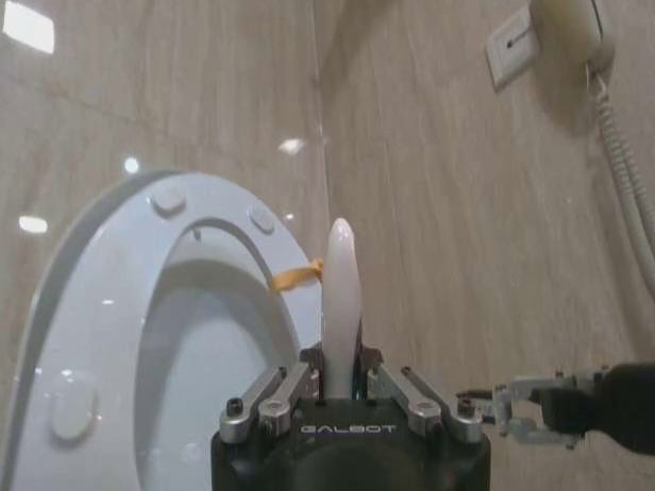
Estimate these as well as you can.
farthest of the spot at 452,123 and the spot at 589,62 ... The spot at 452,123.
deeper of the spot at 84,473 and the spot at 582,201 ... The spot at 582,201.
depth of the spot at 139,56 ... 78cm.
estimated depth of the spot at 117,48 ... 75cm.
